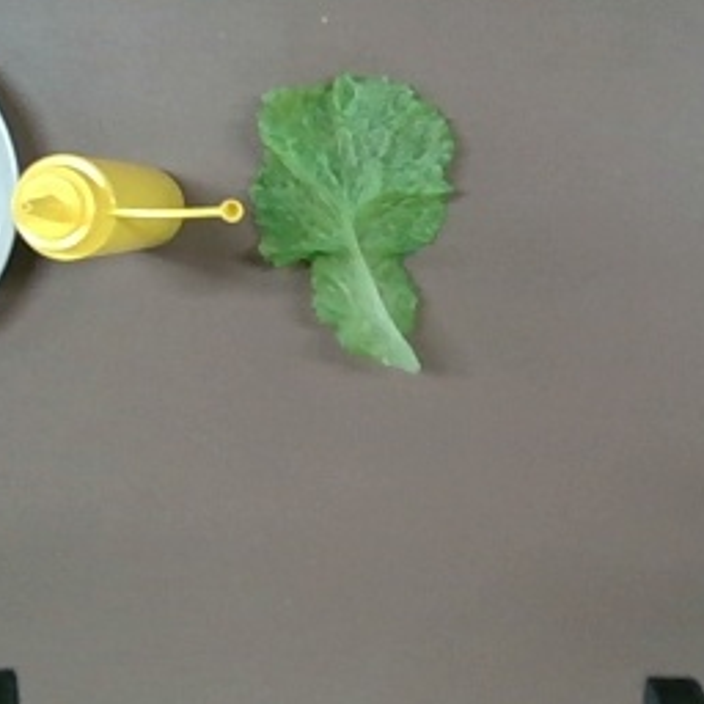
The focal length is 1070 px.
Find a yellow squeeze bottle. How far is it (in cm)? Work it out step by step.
Pixel: (83, 207)
Endpoints: (12, 207), (243, 207)
Size in pixels = 243 − 12 = 231 px
Real size ≈ 10.0 cm
Distance = focal length × real size ÷ size in pixels = 1070 × 10.0 ÷ 231 = 46.3 cm
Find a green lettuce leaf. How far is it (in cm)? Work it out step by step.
Pixel: (353, 188)
Endpoints: (336, 332), (362, 78)
Size in pixels = √((362 − 336)² + (332 − 78)²) = 255 px
Real size ≈ 14.5 cm
Distance = focal length × real size ÷ size in pixels = 1070 × 14.5 ÷ 255 = 60.8 cm
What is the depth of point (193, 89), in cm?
61.3
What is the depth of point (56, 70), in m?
0.61
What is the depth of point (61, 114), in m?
0.61
